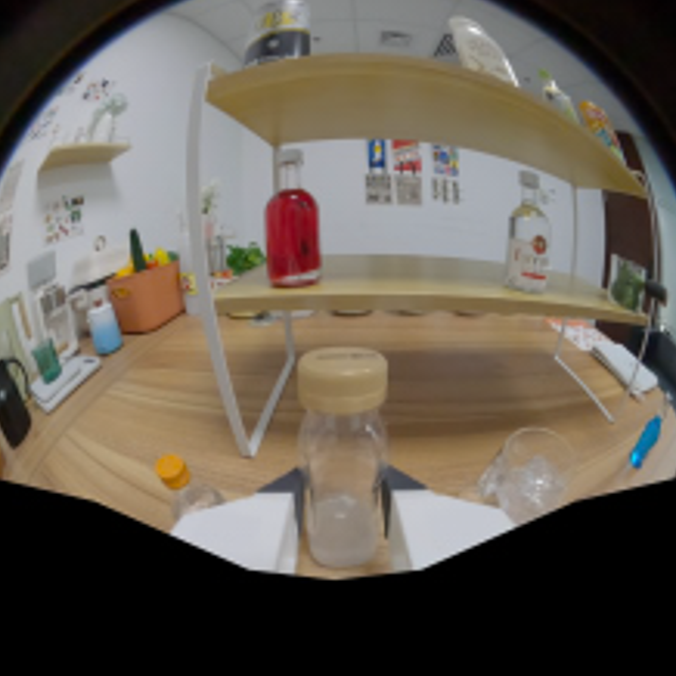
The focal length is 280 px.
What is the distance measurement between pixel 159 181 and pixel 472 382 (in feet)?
4.534

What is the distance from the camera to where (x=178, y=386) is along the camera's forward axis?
1.142 feet

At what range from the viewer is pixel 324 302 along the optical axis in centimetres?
16.6

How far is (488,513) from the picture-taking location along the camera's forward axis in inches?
2.53

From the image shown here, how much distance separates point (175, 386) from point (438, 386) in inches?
14.85

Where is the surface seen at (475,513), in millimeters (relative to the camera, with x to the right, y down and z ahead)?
(45, 58, 66)

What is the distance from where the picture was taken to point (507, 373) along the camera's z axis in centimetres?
35.4

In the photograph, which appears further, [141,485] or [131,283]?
[131,283]

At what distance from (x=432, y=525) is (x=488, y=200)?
2.238 m

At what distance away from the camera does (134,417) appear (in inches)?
10.80

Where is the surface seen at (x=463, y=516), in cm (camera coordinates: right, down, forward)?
(4.1, 5.8, 6.6)

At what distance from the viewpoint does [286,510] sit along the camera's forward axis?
0.268ft

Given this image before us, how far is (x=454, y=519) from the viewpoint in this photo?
6.6 cm

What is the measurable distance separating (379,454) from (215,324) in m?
0.139

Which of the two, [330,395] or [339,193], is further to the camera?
[339,193]

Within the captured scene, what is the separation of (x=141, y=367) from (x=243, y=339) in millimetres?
211

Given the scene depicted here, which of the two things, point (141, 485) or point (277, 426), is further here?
point (277, 426)

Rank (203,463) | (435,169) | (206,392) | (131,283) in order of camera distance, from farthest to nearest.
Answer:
(435,169) → (131,283) → (206,392) → (203,463)

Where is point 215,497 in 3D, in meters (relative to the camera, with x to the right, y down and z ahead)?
(-0.071, 0.093, 0.125)

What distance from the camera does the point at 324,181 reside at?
1.715 m

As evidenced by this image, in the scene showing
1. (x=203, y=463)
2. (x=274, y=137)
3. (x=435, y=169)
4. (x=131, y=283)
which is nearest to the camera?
(x=203, y=463)

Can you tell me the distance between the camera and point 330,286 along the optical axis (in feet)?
0.592

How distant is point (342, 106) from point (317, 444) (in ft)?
0.853
